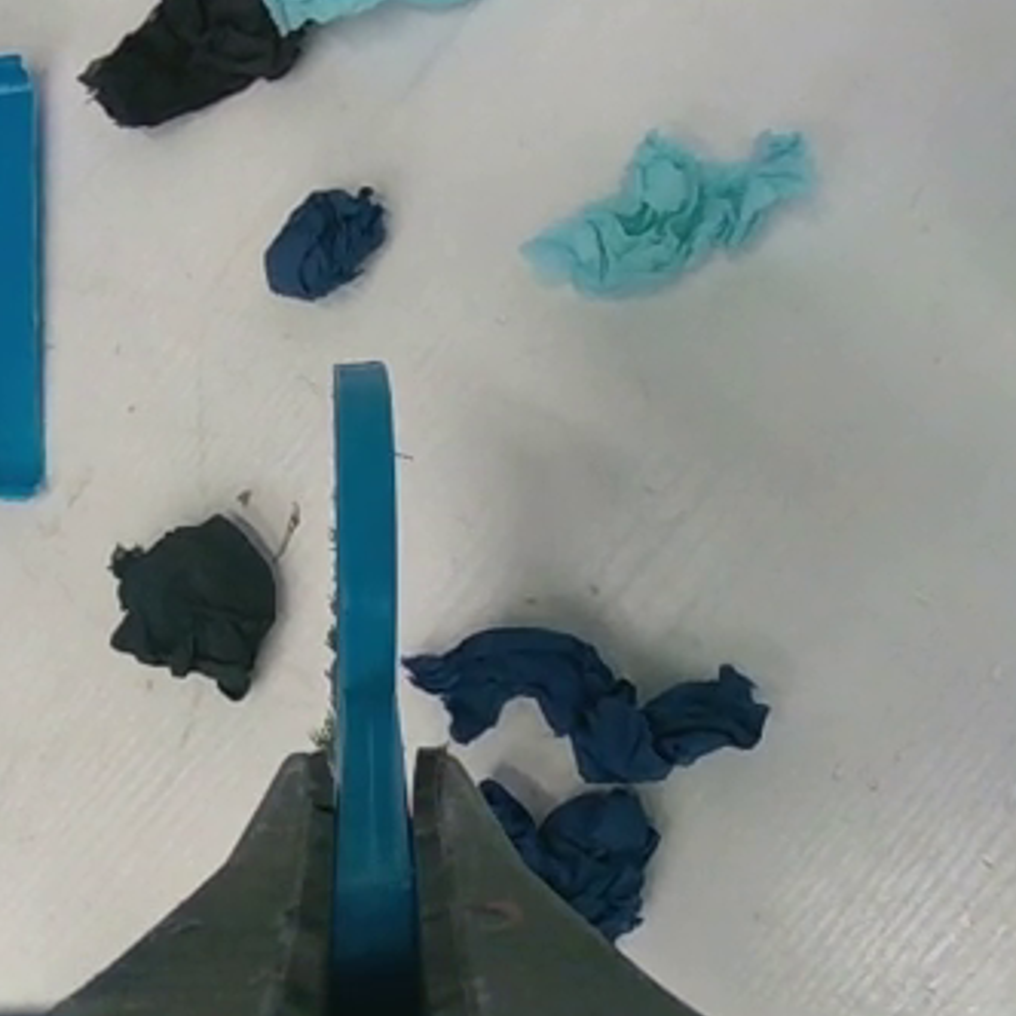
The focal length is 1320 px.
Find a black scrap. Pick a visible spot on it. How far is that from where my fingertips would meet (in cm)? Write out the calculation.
Where the fingertips would meet: pixel (372, 782), depth ≈ 14.9 cm
Black scrap: pixel (194, 582), depth ≈ 34.8 cm
Forward = object depth - fingertip depth = 34.8 - 14.9 = 19.9 cm
Right of the fingertips ≈ -4.9 cm
Down from the fingertips ≈ -2.9 cm
Straight-line distance = √(forward² + right² + down²) = √(19.9² + (-4.9)² + (-2.9)²) = 20.7 cm
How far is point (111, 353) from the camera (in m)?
0.383
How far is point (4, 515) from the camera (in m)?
0.392
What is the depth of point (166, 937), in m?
0.090
